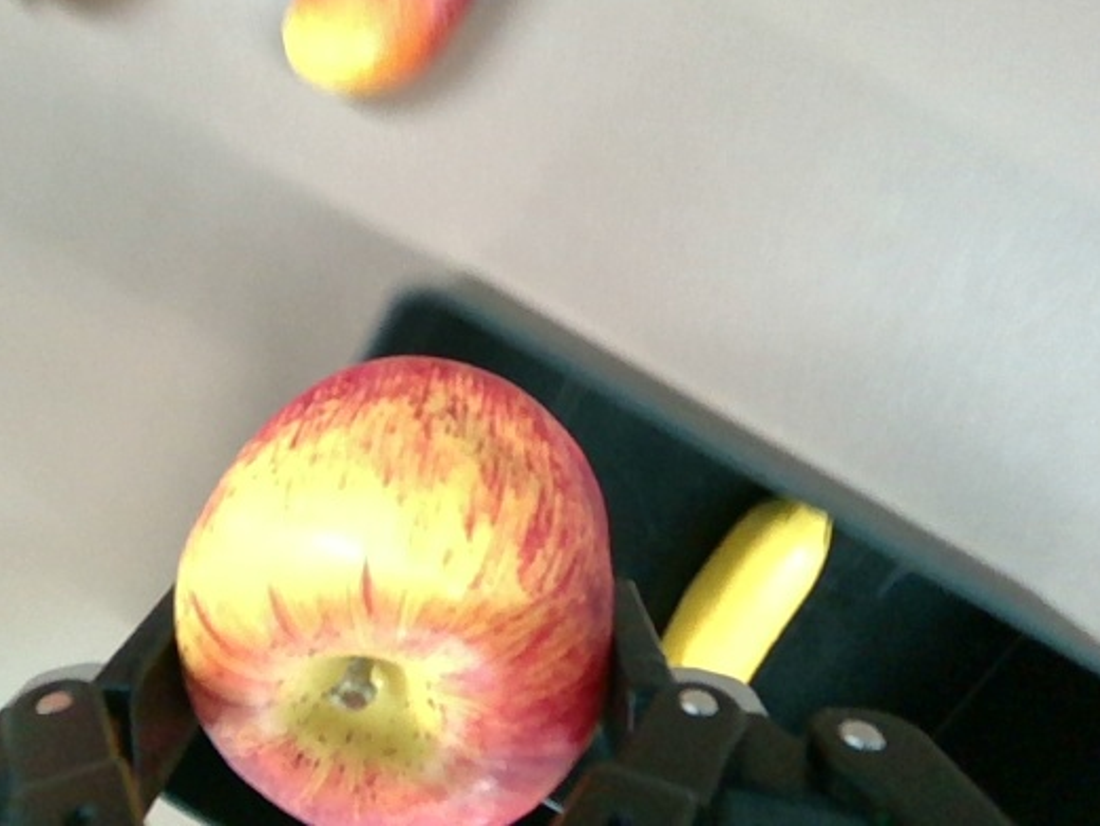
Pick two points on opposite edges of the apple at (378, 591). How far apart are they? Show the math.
True span ≈ 6.6 cm
Edges: (176, 591), (611, 591)
Apparent span = 611 - 176 = 435 px
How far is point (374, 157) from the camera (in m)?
0.365
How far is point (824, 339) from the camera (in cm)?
35.4
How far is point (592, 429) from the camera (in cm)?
37.7
